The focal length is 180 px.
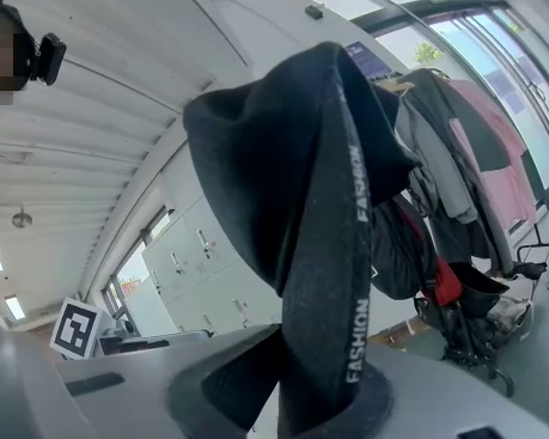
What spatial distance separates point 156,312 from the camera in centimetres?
233.2

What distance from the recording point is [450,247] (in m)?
0.573

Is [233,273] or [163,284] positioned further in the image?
[163,284]

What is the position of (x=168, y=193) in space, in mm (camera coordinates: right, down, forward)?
(-1093, -287, 1746)

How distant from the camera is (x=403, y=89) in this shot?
52.9cm

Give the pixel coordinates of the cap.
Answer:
[303,180]

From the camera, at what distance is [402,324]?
99.5cm

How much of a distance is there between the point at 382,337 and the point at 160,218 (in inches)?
109.10

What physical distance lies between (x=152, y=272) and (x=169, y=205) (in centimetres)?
76.9

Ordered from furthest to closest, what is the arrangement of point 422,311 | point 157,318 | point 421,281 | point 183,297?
point 157,318
point 183,297
point 422,311
point 421,281

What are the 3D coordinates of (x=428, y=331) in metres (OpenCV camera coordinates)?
(1.091, 0.774, 0.868)

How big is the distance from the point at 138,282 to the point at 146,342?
3.268 meters

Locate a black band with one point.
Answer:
[357,299]

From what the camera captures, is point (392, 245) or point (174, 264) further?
point (174, 264)

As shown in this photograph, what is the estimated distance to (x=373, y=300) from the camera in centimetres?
109.3

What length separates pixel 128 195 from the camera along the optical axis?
1.874 meters

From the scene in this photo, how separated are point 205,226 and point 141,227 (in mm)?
1926

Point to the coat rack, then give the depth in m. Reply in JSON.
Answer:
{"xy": [446, 156], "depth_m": 0.498}

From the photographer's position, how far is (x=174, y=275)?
1104 millimetres

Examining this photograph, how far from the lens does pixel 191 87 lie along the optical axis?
138.5cm
